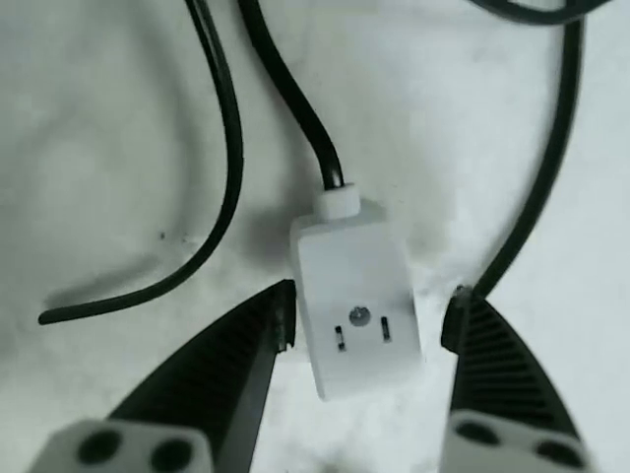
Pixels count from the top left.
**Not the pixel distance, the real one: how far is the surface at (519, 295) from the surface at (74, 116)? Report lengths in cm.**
13.3

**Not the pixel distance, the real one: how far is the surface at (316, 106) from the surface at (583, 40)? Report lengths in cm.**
6.9

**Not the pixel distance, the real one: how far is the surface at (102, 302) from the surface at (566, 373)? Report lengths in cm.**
14.6

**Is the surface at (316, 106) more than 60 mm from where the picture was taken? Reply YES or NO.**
YES.

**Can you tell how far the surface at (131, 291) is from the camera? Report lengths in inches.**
5.1

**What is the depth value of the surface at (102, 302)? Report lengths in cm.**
12.8

